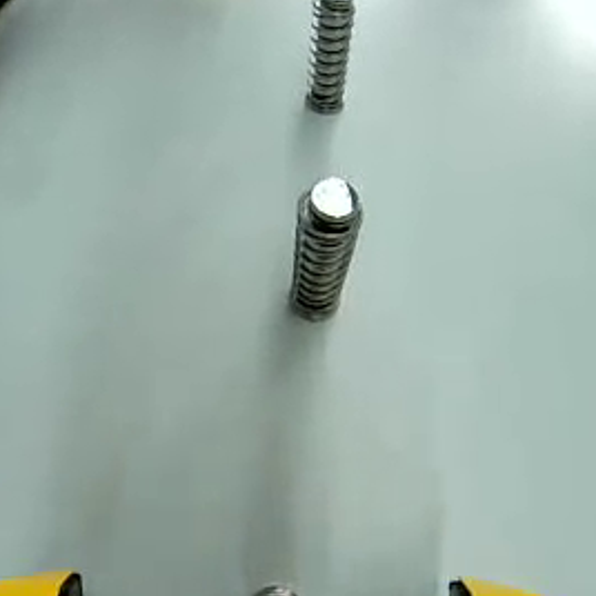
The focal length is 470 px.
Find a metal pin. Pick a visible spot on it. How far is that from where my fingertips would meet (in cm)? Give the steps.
Where the fingertips would meet: pixel (263, 573), depth ~ 12.5 cm
Metal pin: pixel (330, 210), depth ~ 10.6 cm
Ahead = object depth - fingertip depth = 10.6 - 12.5 = -1.9 cm
Right of the fingertips ~ 1.5 cm
Down from the fingertips ~ -9.6 cm
Total distance = sqrt(ahead**2 + right**2 + down**2) = sqrt((-1.9)**2 + 1.5**2 + (-9.6)**2) = 9.9 cm
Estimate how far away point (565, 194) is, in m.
0.175
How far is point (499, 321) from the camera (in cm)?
15.9
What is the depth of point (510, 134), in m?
0.185
